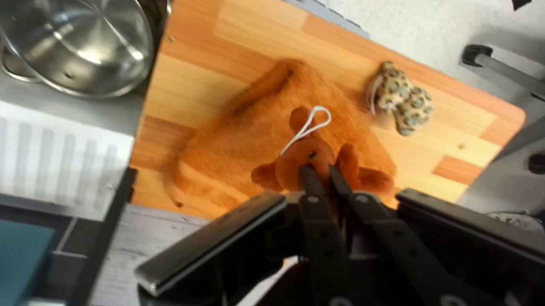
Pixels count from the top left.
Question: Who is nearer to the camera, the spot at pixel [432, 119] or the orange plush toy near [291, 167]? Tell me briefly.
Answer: The orange plush toy near [291, 167] is nearer the lens.

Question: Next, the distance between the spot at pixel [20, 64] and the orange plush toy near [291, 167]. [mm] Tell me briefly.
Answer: Somewhere around 290 millimeters.

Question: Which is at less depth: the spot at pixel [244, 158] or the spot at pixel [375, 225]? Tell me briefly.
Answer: The spot at pixel [375, 225], I think.

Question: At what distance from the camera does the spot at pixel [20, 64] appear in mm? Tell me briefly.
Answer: About 295 millimeters.

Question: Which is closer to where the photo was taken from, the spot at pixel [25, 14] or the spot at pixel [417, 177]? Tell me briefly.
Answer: That would be the spot at pixel [25, 14].

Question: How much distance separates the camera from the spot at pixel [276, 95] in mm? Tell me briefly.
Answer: I'd say 276 millimeters.

